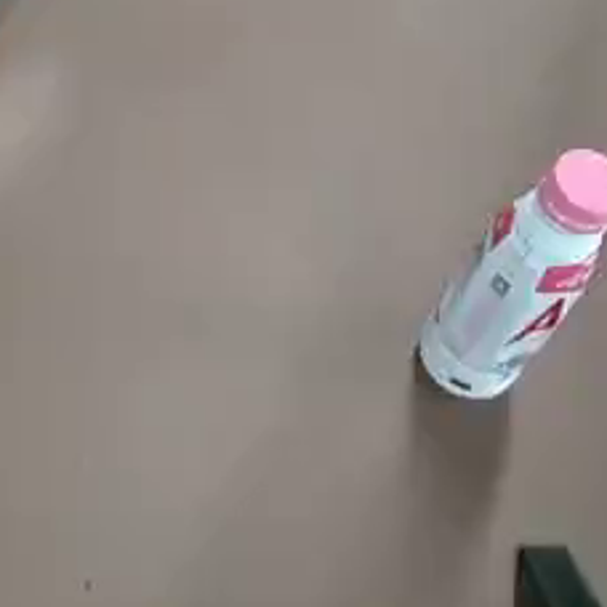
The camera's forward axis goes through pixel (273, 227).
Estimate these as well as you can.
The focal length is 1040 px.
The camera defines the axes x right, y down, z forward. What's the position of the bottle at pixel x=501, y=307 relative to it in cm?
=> (12.6, 4.4, 56.9)
